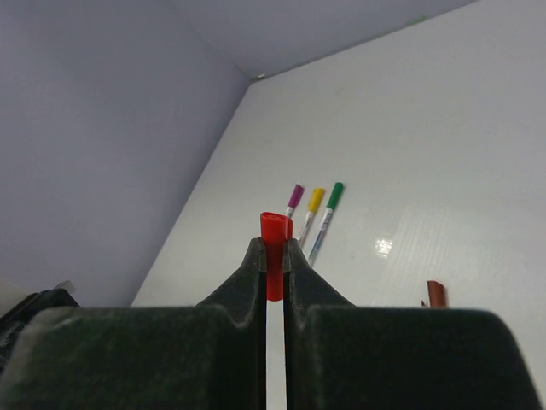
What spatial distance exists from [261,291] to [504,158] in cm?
35.8

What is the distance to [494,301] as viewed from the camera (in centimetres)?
29.0

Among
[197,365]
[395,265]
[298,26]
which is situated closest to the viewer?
[197,365]

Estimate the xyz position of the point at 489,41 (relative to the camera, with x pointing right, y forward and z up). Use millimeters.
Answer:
(276, 434, 220)

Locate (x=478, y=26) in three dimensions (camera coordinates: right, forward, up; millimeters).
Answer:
(278, 460, 254)

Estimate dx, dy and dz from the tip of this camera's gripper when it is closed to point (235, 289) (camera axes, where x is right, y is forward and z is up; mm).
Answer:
(-10, -61, -5)

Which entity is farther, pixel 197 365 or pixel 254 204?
pixel 254 204

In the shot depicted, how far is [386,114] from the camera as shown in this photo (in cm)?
50.0

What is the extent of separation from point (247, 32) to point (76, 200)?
1.799ft

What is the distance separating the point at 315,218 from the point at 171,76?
1.870ft

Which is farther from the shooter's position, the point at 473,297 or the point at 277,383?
the point at 277,383

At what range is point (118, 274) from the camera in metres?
0.782

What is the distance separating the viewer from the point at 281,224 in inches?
5.49

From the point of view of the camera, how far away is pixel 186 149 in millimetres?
864

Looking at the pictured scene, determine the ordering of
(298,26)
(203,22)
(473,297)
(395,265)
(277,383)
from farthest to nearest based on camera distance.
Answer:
(203,22) > (298,26) > (277,383) > (395,265) > (473,297)

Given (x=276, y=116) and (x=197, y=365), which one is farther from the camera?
(x=276, y=116)

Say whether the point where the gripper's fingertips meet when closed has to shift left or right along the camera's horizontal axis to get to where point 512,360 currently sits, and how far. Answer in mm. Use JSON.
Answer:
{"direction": "right", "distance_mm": 24}

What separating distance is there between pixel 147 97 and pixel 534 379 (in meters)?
0.837

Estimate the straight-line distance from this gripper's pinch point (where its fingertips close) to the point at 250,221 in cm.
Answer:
45.9

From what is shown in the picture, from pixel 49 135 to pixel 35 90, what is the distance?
0.088 meters

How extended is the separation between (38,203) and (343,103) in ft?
2.072

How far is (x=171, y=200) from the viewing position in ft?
2.788

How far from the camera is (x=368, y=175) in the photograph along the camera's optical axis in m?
0.464

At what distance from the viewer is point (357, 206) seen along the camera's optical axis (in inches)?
17.79

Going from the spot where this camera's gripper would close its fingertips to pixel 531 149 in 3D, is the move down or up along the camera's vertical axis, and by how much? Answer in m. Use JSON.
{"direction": "up", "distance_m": 0.075}

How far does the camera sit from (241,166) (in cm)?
73.5

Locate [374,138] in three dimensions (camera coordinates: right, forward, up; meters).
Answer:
(0.141, 0.493, 0.104)
